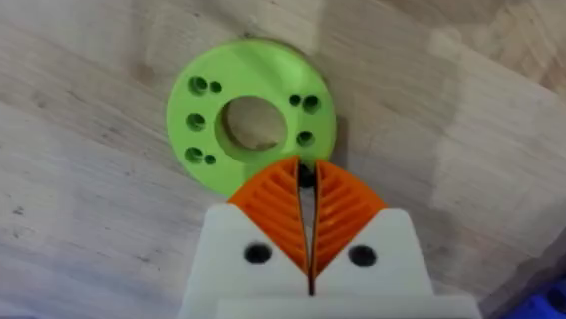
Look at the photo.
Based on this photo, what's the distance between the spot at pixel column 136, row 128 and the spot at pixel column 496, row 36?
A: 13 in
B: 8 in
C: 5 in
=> B: 8 in
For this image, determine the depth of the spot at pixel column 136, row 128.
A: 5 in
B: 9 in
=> B: 9 in
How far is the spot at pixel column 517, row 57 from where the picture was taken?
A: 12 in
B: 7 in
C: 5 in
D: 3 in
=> B: 7 in
